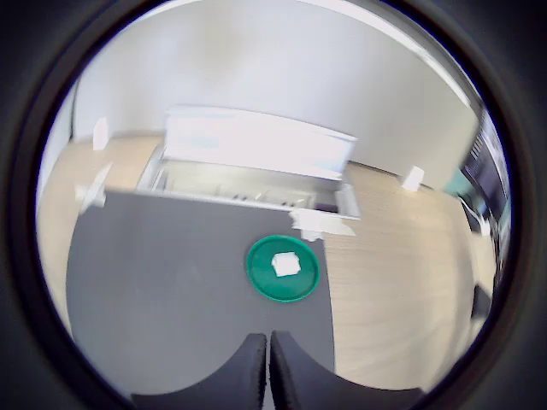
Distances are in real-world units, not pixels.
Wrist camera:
The vector from the point at x=351, y=327 to the point at x=281, y=54 has a length of 371 mm.
From the point at x=427, y=189 to the point at x=274, y=228 it is 436 mm.
Comparing how far the point at x=427, y=189 and the point at x=274, y=228 are from the camera, the nearer is the point at x=274, y=228.
The point at x=288, y=325 is at a depth of 238 mm.
The point at x=281, y=54 appears at a camera distance of 259 mm.
